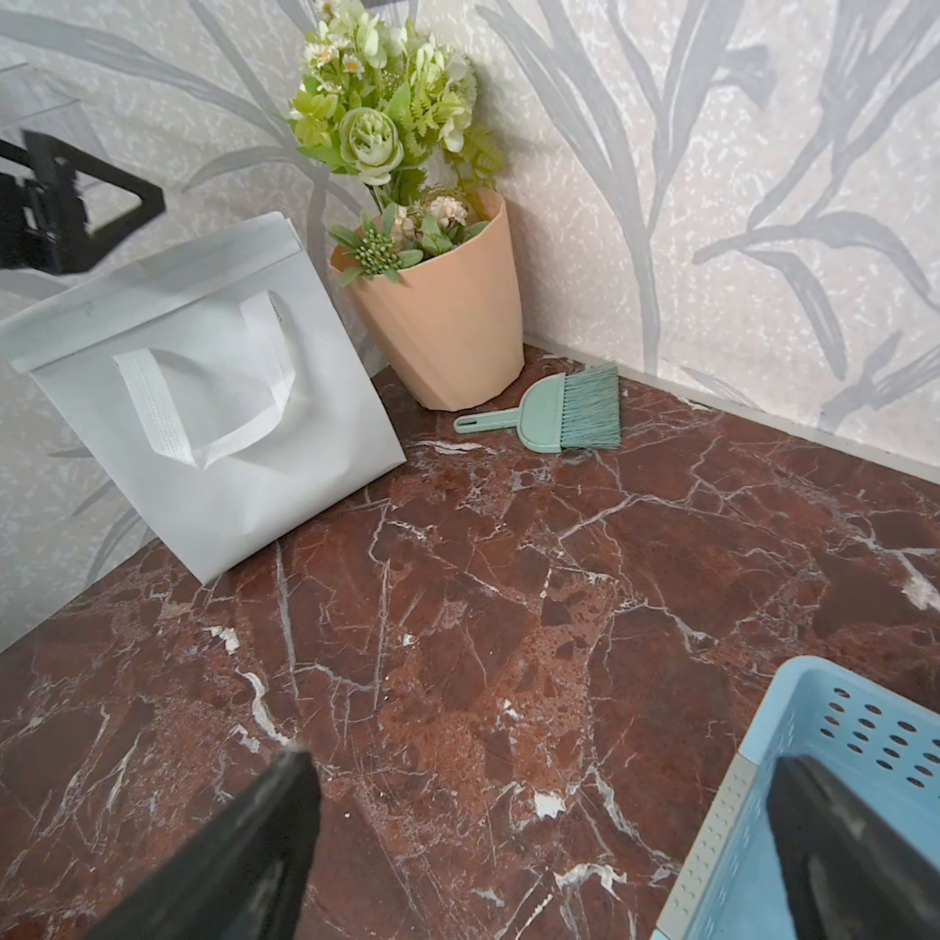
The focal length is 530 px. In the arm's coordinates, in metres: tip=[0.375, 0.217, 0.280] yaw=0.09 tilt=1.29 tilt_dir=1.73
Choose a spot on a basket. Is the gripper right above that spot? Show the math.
Basket: pixel (746, 804)
Going straight down, the gripper lands: below the picture
Error right in the picture ≈ 0.053 m
Error up in the picture ≈ 0.050 m
Picture right, in the arm's axes = (cos(yaw), sin(yaw)) = (cos(0.09), sin(0.09)) = (0.996, 0.090)
Picture up, in the arm's axes = (-sin(yaw), cos(yaw)) = (-0.090, 0.996)
Move = error right · picture right + error up · picture up = 0.053 · (0.996, 0.090) + 0.050 · (-0.090, 0.996) = (0.048, 0.055) m
Target = tip + move = (0.375, 0.217) + (0.048, 0.055) = (0.423, 0.272) m
Length of the move = √(0.048² + 0.055²) = 0.073 m
Lined up (within 0.02 m)? 0.073 ≥ 0.02, so no
